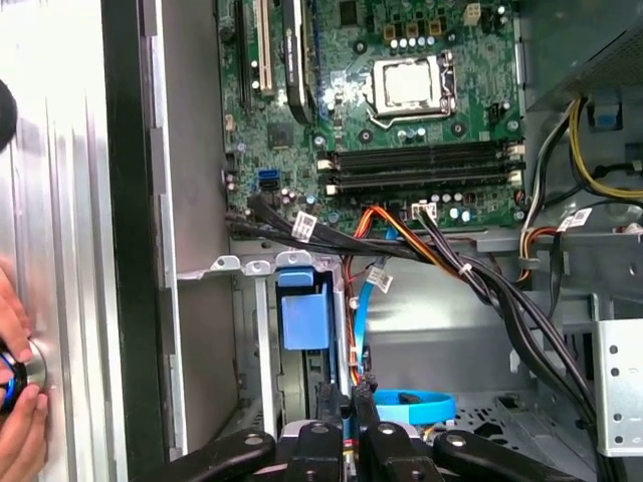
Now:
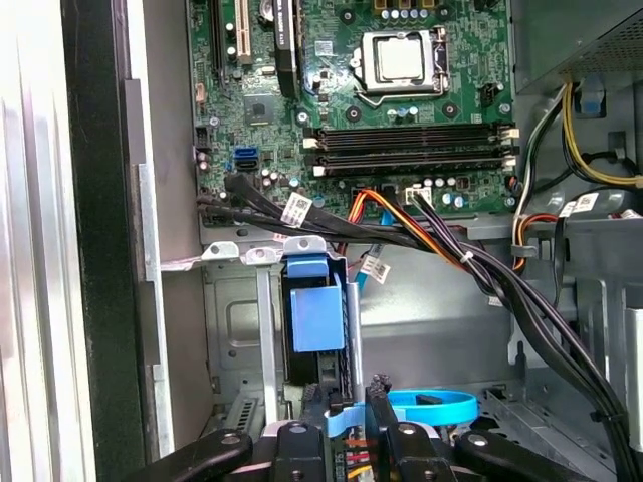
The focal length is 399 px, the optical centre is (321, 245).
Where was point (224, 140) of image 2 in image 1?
[250, 163]
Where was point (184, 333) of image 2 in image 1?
[210, 333]
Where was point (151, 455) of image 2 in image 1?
[167, 428]
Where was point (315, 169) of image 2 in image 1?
[328, 188]
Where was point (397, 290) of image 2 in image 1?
[410, 299]
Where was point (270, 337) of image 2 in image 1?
[266, 338]
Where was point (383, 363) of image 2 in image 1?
[396, 367]
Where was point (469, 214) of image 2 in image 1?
[479, 227]
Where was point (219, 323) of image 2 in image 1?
[246, 326]
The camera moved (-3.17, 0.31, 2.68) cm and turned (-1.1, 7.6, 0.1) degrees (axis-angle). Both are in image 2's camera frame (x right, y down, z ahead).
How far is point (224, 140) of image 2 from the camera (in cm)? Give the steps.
Match in image 1: (250, 163)
Lens distortion: small
With the camera's turn undone = (250, 163) rotated by (1.1, -7.6, -0.1) degrees = (193, 152)
Shift in x = 193 - 224 = -31 px
Pixels from centre = 193 - 321 = -128 px
Depth = (focal length * move right - pixels from centre * move ahead) / shift = (399 * (-3.17) - (-128) * 2.68) / (-31) = (-1264.83 - (-343.04)) / (-31) = -921.79 / (-31) = 29.7 cm
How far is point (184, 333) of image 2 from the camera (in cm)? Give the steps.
Match in image 1: (210, 333)
Lens distortion: small
With the camera's turn undone = (210, 333) rotated by (1.1, -7.6, -0.1) degrees = (151, 329)
Shift in x = 151 - 184 = -33 px
Pixels from centre = 151 - 321 = -170 px
Depth = (focal length * move right - pixels from centre * move ahead) / shift = (399 * (-3.17) - (-170) * 2.68) / (-33) = (-1264.83 - (-455.6)) / (-33) = -809.23 / (-33) = 24.5 cm
